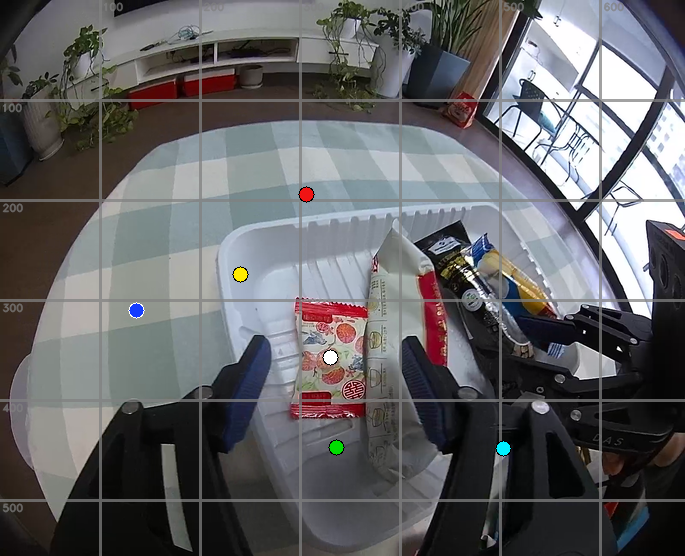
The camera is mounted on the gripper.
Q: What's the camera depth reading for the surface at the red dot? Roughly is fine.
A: 23 cm
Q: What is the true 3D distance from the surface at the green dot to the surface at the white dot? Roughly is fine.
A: 6 cm
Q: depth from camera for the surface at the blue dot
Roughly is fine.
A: 15 cm
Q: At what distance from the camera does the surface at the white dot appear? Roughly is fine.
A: 15 cm
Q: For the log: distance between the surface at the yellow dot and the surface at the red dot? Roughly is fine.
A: 11 cm
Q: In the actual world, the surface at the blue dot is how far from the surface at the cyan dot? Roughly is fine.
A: 29 cm
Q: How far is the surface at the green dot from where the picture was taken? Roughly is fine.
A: 13 cm
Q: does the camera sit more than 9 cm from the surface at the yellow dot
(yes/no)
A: Yes
